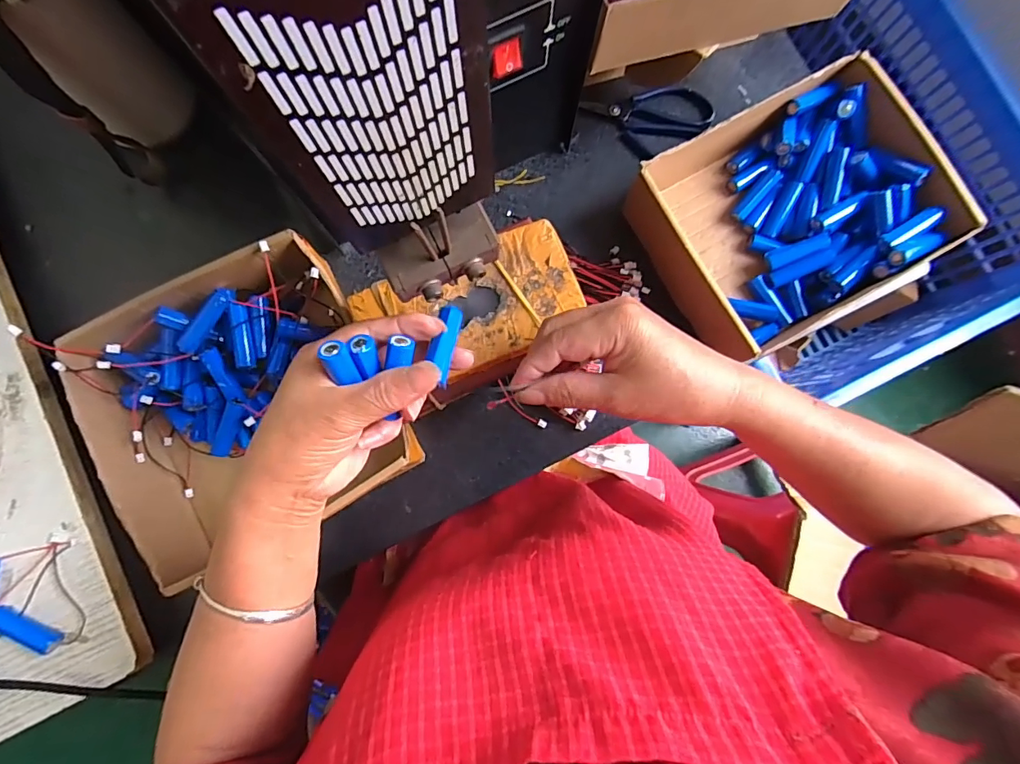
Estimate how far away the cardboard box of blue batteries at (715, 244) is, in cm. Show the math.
Edge pixels: (663, 286), (937, 140)
Physical size ≈ 25.8 cm
Apparent size = √((937 − 663)² + (286 − 140)²) = 310 px
Focal length ≈ 480 px
Distance = focal length × physical size ÷ apparent size = 480 × 25.8 ÷ 310 = 39.9 cm
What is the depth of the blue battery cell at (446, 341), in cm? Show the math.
Edge pixels: (458, 307), (437, 386)
Physical size ≈ 4.6 cm
Apparent size = √((458 − 437)² + (386 − 307)²) = 82 px
Distance = focal length × physical size ÷ apparent size = 480 × 4.6 ÷ 82 = 26.9 cm
